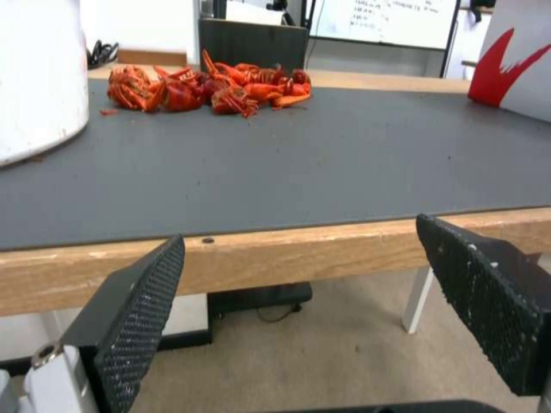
How far back from the lens is the surface at (180, 30)? Round it. Don't use digits. Sixty-six centimetres
Work out how far the surface at (451, 377) is from the camera's viewpoint. Round it. Don't use digits. One hundred six centimetres
Determine whether the surface at (28, 114) is positioned farther from the camera than the surface at (337, 353). No
Which is nearer to the camera, would you say: the surface at (380, 183) or the surface at (128, 36)? The surface at (380, 183)
